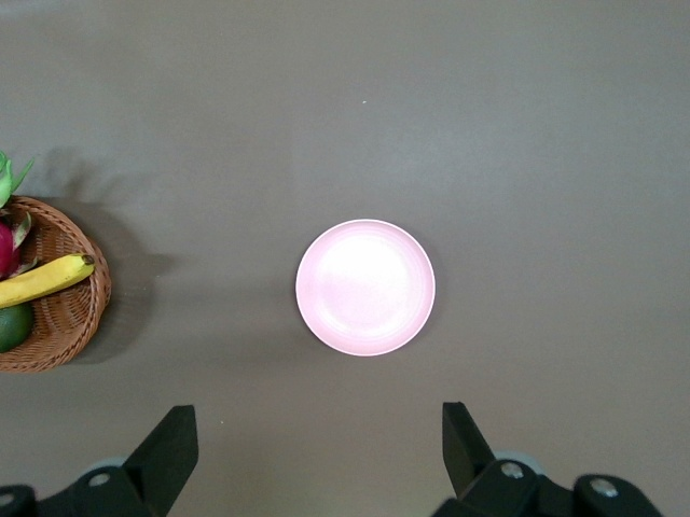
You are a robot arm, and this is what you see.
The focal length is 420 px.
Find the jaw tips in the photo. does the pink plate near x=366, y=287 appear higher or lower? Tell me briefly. In the photo, the pink plate near x=366, y=287 appears higher than the jaw tips.
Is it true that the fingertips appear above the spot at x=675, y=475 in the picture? Yes.
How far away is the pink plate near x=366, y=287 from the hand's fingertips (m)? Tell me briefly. 0.447 m away.
